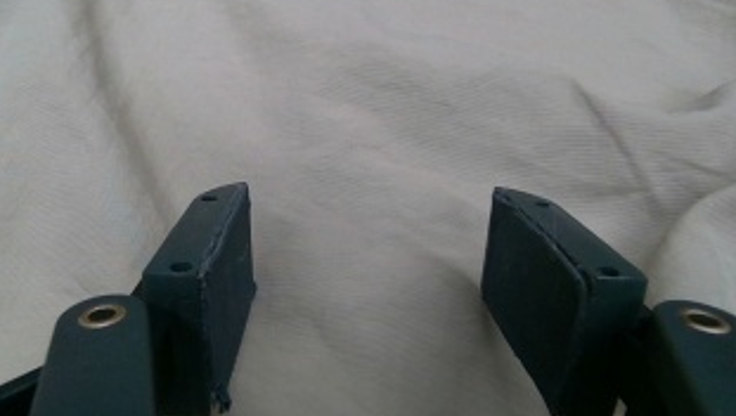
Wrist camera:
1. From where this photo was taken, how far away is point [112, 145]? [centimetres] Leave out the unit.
16.4
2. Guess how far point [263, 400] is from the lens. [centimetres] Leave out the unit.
12.6
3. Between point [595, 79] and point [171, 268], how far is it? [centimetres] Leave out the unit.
16.2
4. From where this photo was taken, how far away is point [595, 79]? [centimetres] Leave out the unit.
18.3
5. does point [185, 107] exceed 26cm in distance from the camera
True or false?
false
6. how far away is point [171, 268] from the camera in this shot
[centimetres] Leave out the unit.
7.4
